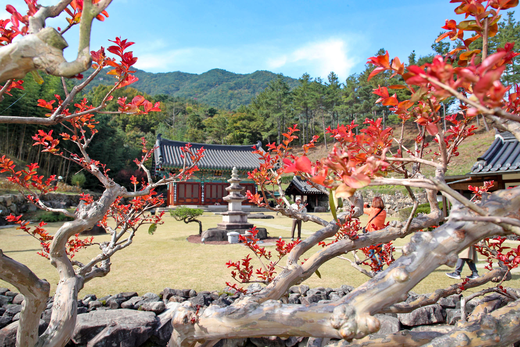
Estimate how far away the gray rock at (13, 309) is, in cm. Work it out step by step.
Opposite edges: (2, 315), (22, 306)
Physical size ≈ 22.2 cm
Size in the image = √((22 − 2)² + (315 − 306)²) = 22 px
Focal length ≈ 300 px
Depth = focal length × physical size ÷ size in the image = 300 × 22.2 ÷ 22 = 302.7 cm
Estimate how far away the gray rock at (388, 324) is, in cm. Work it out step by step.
Opposite edges: (374, 315), (400, 329)
Physical size ≈ 29.1 cm
Size in the image = √((400 − 374)² + (329 − 315)²) = 30 px
Depth = focal length × physical size ÷ size in the image = 300 × 29.1 ÷ 30 = 291.0 cm
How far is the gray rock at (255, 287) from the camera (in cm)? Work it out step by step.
Opposite edges: (247, 291), (263, 288)
Physical size ≈ 21.2 cm
Size in the image = √((263 − 247)² + (291 − 288)²) = 16 px
Depth = focal length × physical size ÷ size in the image = 300 × 21.2 ÷ 16 = 397.5 cm
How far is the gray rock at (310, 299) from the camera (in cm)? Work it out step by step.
Opposite edges: (300, 301), (321, 297)
Physical size ≈ 25.6 cm
Size in the image = √((321 − 300)² + (301 − 297)²) = 21 px
Depth = focal length × physical size ÷ size in the image = 300 × 25.6 ÷ 21 = 365.7 cm
